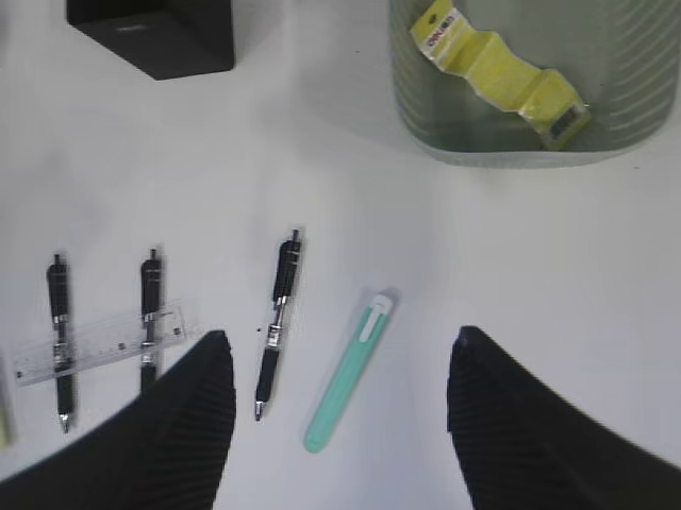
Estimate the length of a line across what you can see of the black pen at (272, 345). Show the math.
Actual span: about 14.5 cm
Opposite edges: (259, 420), (293, 232)
Span in pixels = sqrt((293 - 259)^2 + (420 - 232)^2) = 191 px
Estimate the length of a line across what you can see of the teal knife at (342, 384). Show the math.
Actual span: about 12.7 cm
Opposite edges: (310, 452), (385, 296)
Span in pixels = sqrt((385 - 310)^2 + (452 - 296)^2) = 173 px
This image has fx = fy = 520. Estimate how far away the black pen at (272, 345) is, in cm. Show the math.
Distance = focal length * actual span / span in pixels = 520 * 14.5 / 191 = 39.5 cm
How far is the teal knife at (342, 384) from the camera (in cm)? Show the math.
Distance = focal length * actual span / span in pixels = 520 * 12.7 / 173 = 38.2 cm
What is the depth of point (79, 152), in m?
0.454
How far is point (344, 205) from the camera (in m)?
0.399
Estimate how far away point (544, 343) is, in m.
0.360
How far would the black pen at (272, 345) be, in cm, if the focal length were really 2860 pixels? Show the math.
Distance = focal length * actual span / span in pixels = 2860 * 14.5 / 191 = 217.1 cm
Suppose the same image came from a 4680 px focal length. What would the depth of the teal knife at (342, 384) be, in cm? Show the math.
Distance = focal length * actual span / span in pixels = 4680 * 12.7 / 173 = 343.6 cm
